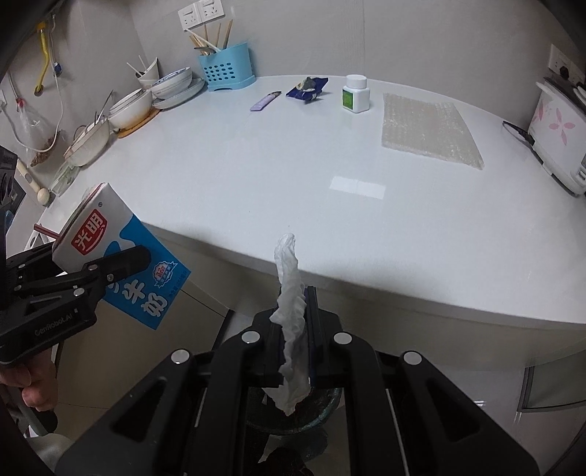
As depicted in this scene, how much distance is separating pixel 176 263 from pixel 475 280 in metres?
0.28

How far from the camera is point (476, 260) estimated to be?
18.8 centimetres

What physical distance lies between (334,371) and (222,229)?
21.5 centimetres

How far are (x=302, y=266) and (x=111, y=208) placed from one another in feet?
0.55

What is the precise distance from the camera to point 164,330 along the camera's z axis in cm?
58.2

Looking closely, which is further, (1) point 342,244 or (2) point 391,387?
(1) point 342,244

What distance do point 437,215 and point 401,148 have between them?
0.420 feet

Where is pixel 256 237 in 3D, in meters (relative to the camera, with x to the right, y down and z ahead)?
(-0.044, -0.001, 0.236)

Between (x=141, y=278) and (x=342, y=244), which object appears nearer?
(x=141, y=278)

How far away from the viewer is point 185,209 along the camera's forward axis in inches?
10.87

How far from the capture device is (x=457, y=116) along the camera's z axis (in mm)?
337

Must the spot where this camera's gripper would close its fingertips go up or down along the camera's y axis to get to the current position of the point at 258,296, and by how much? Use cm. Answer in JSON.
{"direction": "down", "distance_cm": 9.4}

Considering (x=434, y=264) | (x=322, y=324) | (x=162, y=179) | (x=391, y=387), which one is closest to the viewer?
(x=391, y=387)

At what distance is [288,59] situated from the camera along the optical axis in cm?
48.7

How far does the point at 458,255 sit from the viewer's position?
19.5cm

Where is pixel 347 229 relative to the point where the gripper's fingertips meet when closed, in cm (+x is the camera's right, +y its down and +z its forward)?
(4.9, -4.6, 10.0)

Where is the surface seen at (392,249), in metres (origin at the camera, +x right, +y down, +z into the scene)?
(0.092, 0.011, 0.210)

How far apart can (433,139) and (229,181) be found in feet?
1.08

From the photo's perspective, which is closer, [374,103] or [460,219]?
[460,219]

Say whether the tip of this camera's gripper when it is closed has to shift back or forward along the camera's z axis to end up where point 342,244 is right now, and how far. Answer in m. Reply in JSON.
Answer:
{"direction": "forward", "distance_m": 0.091}

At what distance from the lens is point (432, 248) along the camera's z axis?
0.20 m

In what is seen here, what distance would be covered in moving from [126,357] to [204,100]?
2.496 feet

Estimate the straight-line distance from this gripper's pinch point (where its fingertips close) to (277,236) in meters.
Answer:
0.11

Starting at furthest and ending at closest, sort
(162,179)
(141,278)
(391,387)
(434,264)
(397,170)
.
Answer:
(162,179)
(397,170)
(434,264)
(141,278)
(391,387)

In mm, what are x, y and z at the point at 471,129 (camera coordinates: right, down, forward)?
(358, -225, 325)

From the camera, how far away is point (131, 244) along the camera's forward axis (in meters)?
0.12

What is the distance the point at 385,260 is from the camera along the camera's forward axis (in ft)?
0.67
